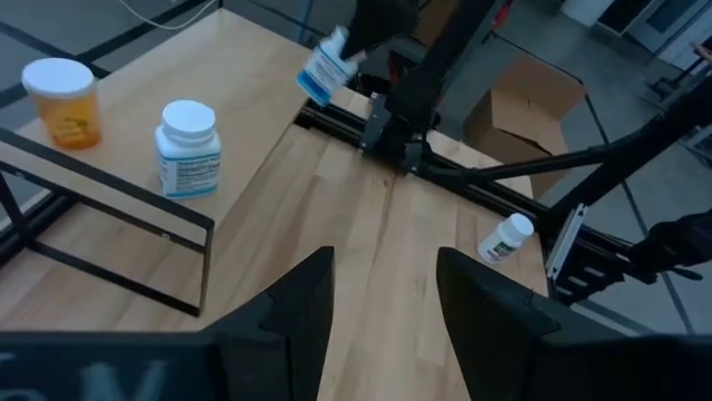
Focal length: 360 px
left or right for the round white cap at (58,78)
Reply in plain English.
Answer: From what I can see, left.
From the jaws, how far left or right is the white bottle at (186,135)? Reply in plain English.
Answer: 145 millimetres left, roughly.
How much reach is still needed along the approach axis to get level with the round white cap at (58,78)? Reply in plain English.
Answer: 206 millimetres more.
remaining fingertip advance to the white bottle at (186,135)? Reply in plain English.
Answer: 184 millimetres or so.
